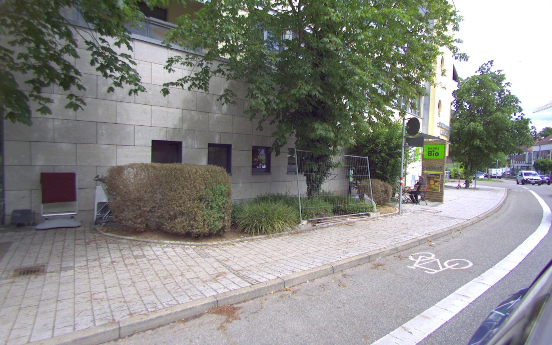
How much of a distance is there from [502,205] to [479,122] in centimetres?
1267

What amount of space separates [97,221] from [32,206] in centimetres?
129

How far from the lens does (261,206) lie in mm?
6814

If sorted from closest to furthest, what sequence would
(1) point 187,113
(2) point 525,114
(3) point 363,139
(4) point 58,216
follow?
(4) point 58,216 < (1) point 187,113 < (3) point 363,139 < (2) point 525,114

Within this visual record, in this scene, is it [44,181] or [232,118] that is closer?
[44,181]

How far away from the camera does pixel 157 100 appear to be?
7429 mm

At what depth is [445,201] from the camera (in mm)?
13814

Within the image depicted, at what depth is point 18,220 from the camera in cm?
574

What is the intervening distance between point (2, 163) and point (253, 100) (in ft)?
17.9

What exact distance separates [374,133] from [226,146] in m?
6.13

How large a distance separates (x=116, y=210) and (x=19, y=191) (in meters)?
2.35

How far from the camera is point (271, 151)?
9.81m

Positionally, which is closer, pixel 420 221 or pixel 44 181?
pixel 44 181

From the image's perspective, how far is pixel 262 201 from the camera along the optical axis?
809cm

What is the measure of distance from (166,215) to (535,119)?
1058 inches

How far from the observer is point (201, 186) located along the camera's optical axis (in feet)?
17.9

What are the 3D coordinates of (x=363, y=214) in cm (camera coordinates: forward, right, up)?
(924, 294, -143)

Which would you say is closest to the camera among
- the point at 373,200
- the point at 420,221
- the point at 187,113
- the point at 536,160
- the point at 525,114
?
the point at 187,113

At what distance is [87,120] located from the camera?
658cm

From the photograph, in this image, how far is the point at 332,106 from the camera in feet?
25.8

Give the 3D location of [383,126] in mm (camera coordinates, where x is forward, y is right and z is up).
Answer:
(11436, 4466, 1632)

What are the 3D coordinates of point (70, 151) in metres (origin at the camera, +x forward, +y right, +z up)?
(6.45, -4.56, 0.38)
